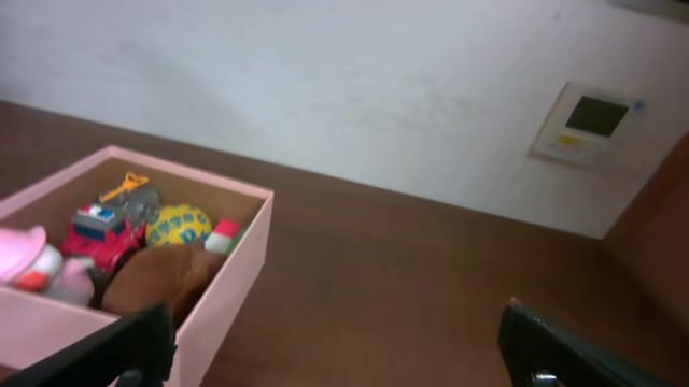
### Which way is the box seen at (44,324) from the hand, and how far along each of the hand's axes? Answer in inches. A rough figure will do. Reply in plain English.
8 inches left, 4 inches down and 4 inches forward.

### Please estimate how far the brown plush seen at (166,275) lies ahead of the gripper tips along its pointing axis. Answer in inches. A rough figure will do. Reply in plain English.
About 6 inches along the axis.

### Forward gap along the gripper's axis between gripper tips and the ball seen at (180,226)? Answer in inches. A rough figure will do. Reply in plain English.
Around 9 inches forward.

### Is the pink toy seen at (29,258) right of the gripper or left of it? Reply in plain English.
My answer: left.

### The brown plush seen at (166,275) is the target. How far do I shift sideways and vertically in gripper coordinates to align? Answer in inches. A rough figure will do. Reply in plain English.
The gripper should go 6 inches left and 4 inches down.

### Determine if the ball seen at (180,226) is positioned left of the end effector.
Yes.

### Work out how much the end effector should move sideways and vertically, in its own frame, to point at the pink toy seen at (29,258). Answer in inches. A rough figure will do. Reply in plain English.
The sideways and vertical offset from the gripper's axis to the pink toy seen at (29,258) is 9 inches left and 3 inches down.

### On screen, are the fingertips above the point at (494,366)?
Yes.

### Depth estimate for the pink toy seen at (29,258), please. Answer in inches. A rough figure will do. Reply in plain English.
Approximately 10 inches.

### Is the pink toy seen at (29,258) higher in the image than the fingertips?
Yes.

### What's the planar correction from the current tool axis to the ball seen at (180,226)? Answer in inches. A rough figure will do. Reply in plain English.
The alignment correction needed for the ball seen at (180,226) in the tool frame is 6 inches left and 4 inches down.

